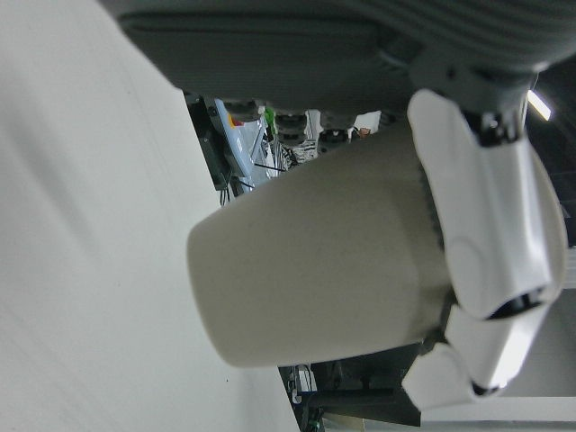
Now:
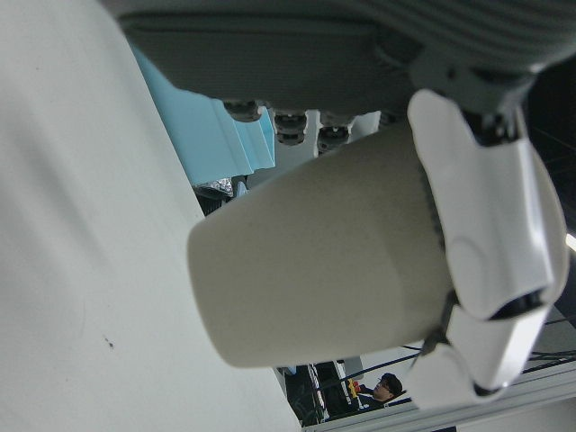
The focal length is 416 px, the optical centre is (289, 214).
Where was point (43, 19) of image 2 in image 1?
out of view
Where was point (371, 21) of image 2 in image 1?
on the gripper
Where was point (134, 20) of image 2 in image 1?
on the gripper
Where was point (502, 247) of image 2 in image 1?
moved
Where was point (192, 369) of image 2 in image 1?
[38, 77]
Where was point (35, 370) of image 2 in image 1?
out of view
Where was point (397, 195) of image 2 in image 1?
moved
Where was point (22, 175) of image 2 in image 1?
out of view
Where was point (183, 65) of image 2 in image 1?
on the gripper
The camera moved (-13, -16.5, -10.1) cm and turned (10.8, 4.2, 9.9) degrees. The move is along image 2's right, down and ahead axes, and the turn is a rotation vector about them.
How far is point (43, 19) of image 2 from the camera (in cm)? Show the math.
Match in image 1: out of view, so can't triangulate
Depth by eye ≈ 33.2 cm
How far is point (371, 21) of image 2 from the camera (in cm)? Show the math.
Match in image 1: it moves with the camera, so can't triangulate
Depth by eye ≈ 7.2 cm
